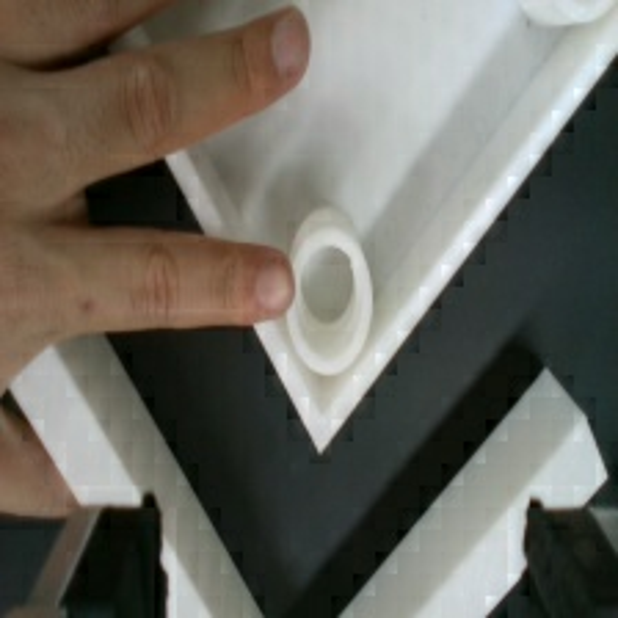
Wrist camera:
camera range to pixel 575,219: 0.19 m
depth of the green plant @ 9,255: not visible
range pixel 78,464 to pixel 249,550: 0.08 m
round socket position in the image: 332,285
